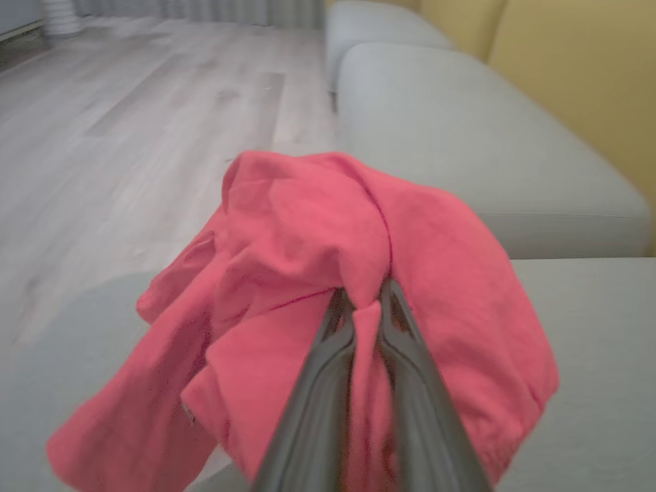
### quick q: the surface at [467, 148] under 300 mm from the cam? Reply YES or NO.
NO.

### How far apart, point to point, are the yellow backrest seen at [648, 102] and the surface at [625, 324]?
642 mm.

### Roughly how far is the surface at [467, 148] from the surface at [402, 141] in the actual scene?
132 mm.

